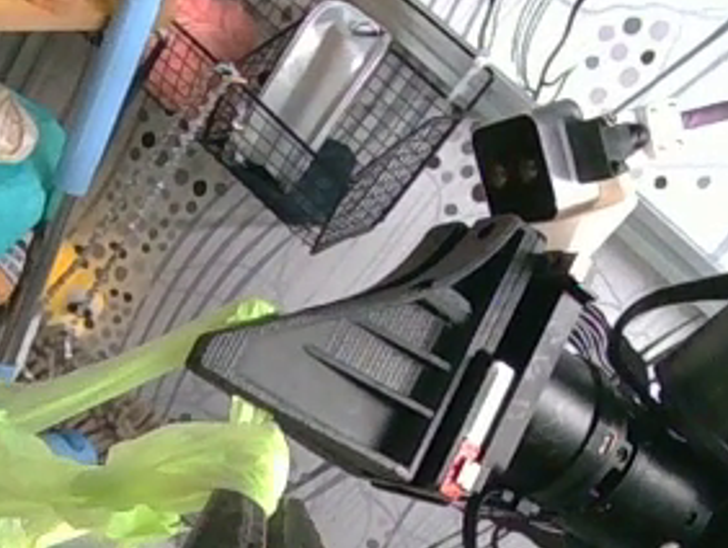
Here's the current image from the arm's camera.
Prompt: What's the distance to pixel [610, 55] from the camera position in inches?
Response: 31.2

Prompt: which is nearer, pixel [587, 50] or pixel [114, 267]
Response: pixel [587, 50]

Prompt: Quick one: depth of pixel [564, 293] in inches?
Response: 10.5

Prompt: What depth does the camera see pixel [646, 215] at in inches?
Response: 31.6

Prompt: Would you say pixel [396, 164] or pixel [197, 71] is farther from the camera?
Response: pixel [396, 164]

